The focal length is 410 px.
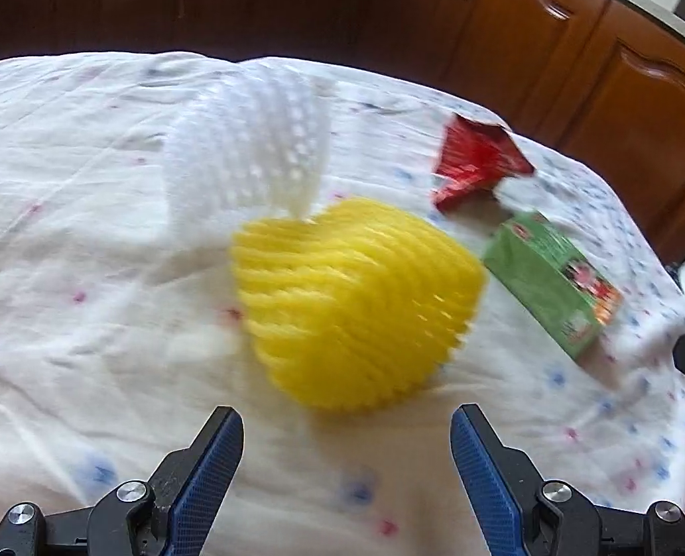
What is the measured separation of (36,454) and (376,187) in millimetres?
236

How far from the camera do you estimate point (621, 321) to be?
0.247 m

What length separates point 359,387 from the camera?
5.26 inches

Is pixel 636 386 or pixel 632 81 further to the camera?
pixel 632 81

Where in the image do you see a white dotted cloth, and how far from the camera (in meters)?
(32, 303), 0.146 meters

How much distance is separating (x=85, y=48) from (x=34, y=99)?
1.140 m

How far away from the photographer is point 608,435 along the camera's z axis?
0.179m

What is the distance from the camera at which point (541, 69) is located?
790 millimetres

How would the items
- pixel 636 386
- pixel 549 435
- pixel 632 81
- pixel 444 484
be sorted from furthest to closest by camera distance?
pixel 632 81, pixel 636 386, pixel 549 435, pixel 444 484

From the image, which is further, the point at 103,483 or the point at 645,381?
the point at 645,381

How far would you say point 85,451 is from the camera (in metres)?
0.114

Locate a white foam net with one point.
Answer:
(250,144)

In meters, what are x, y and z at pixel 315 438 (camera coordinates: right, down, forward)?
(-0.010, 0.060, 0.145)

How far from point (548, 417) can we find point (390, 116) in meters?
0.267

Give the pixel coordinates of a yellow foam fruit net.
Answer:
(357,303)

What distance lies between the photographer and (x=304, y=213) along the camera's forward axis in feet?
0.505

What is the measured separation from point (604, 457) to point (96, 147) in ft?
1.154

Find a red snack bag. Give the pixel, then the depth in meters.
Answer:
(476,161), 0.254 meters

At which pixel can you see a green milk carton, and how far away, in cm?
[552,283], 21.3 cm

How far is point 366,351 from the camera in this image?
125 millimetres

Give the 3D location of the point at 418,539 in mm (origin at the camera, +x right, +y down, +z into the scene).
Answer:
(28, 96, 128)

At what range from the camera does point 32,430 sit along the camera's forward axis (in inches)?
4.40
